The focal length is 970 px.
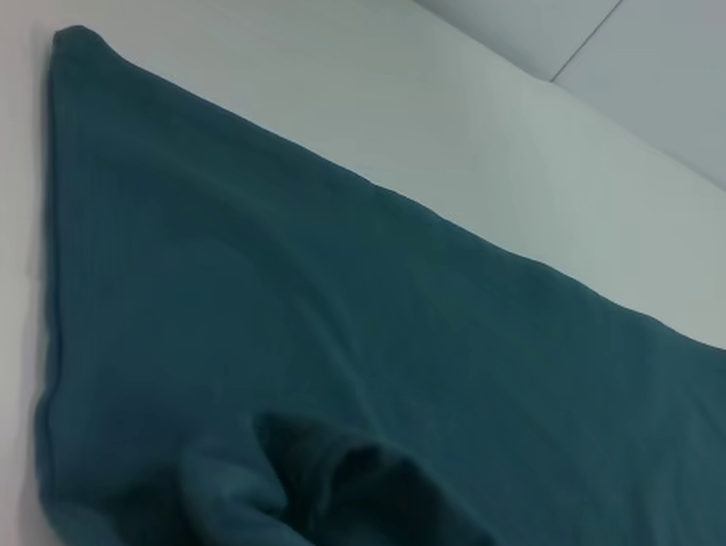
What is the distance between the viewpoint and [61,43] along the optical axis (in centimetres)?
44.1

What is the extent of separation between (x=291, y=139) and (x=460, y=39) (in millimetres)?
405

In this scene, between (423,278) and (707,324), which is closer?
(423,278)

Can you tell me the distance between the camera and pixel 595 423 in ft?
1.65

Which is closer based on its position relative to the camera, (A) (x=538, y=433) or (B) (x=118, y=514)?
(B) (x=118, y=514)

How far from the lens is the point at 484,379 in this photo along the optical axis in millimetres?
468

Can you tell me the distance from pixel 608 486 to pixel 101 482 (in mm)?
268

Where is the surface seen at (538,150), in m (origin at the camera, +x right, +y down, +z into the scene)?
(0.143, -0.100, 0.793)

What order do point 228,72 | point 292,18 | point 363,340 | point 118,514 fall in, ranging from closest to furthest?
point 118,514, point 363,340, point 228,72, point 292,18

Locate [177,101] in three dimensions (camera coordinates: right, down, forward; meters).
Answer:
(-0.091, -0.084, 0.474)

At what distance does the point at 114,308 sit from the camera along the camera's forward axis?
341 millimetres

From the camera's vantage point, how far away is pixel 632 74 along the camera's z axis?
1.00 metres

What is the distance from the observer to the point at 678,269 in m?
0.80

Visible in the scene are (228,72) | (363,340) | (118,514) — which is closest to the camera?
(118,514)

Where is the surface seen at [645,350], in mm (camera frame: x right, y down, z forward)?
(178, 49, 621)

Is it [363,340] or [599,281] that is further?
[599,281]

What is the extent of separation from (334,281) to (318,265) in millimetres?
10

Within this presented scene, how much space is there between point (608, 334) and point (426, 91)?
23.7 centimetres

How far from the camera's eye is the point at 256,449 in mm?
334

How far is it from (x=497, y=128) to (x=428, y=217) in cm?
23.6

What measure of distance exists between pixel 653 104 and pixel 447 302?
0.62 meters

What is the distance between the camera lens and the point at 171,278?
37.3 cm

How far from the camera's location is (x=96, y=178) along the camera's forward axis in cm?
38.9
